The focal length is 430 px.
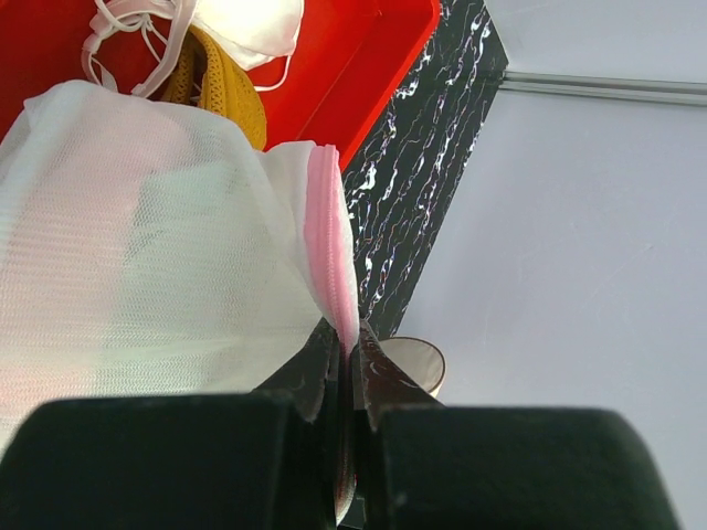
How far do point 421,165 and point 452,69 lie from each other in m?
0.161

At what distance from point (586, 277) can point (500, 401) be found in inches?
10.33

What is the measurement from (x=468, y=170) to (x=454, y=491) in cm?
91.1

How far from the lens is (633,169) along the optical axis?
72.8 centimetres

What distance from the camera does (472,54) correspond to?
0.729 meters

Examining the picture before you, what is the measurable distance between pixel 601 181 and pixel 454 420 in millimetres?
852

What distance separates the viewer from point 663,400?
0.643 m

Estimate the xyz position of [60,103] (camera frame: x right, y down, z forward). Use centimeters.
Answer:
(-12.8, -7.2, 18.5)

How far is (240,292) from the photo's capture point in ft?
0.617

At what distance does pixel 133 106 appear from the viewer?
0.647 ft

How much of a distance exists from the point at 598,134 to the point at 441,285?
0.396m

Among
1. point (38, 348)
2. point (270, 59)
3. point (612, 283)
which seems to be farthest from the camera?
point (612, 283)

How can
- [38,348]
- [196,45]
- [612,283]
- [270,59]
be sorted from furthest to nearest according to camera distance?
1. [612,283]
2. [270,59]
3. [196,45]
4. [38,348]

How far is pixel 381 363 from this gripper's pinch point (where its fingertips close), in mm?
51

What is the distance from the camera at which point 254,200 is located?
192 mm

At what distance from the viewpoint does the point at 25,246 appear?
163 millimetres

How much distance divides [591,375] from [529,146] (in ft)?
1.436

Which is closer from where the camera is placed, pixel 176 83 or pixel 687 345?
pixel 176 83

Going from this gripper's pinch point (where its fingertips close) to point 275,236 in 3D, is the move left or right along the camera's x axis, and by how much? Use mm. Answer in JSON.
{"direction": "left", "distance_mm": 32}

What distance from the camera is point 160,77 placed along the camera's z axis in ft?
1.140

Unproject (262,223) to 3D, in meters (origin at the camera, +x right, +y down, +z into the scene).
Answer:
(-0.041, -0.020, 0.191)

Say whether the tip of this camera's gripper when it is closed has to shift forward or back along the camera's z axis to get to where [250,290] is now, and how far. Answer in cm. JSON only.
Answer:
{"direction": "forward", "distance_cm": 3.9}

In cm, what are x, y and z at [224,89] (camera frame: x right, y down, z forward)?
(-9.5, -13.0, 31.1)

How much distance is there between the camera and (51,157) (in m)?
0.174

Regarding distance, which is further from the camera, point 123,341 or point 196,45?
point 196,45

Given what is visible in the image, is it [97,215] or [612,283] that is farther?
[612,283]

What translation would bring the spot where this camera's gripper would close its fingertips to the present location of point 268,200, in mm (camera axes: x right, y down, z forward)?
(-35, -49, 38)
